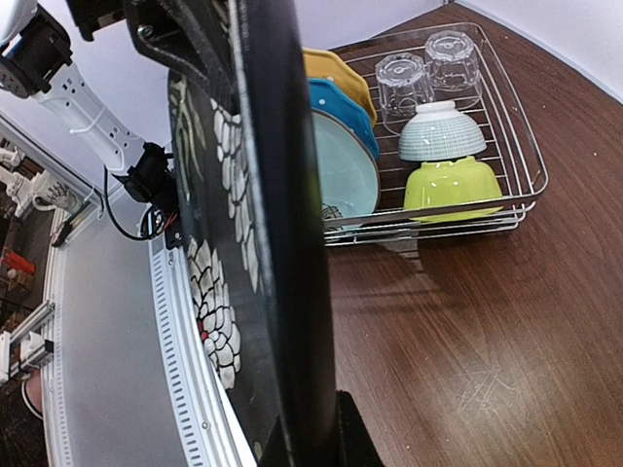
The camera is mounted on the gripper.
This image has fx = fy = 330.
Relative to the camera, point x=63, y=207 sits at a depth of 75 cm.
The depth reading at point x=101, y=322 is 53 cm.
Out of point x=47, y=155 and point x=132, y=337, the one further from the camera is point x=47, y=155.
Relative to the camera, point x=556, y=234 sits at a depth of 32 cm.
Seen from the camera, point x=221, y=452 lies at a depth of 34 cm.
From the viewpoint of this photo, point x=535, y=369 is 27 cm away.
